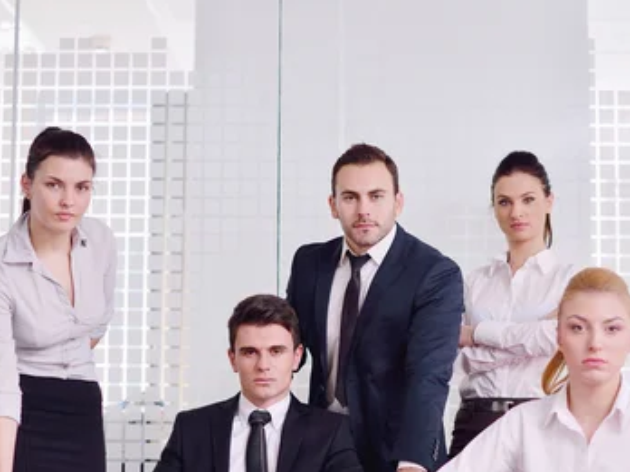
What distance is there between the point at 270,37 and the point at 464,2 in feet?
2.43

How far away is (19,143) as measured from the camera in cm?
516

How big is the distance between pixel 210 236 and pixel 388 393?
6.70 feet

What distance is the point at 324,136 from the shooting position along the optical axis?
5025 millimetres

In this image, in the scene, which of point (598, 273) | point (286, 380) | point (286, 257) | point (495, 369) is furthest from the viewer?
point (286, 257)

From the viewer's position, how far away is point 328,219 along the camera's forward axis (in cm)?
498

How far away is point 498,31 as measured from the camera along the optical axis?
506cm

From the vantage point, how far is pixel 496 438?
257 centimetres

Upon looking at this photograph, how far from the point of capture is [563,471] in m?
2.53

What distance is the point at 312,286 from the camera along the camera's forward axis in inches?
128

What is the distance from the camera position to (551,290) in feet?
12.6

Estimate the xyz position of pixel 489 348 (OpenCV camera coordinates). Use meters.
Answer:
(0.48, 0.31, 3.74)

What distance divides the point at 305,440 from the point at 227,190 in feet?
7.41

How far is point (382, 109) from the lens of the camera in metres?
5.04

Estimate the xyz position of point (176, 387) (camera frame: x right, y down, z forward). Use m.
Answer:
(-0.51, 0.56, 4.98)

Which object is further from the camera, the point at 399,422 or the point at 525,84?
the point at 525,84

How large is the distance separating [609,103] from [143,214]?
1.78 m

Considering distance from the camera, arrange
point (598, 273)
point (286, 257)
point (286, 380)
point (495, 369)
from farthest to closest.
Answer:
1. point (286, 257)
2. point (495, 369)
3. point (286, 380)
4. point (598, 273)

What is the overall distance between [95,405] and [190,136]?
200cm

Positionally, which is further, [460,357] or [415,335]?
[460,357]

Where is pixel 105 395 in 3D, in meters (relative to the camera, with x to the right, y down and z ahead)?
(-0.78, 0.59, 5.02)

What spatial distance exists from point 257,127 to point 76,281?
1927 millimetres

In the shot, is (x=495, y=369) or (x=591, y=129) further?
(x=591, y=129)
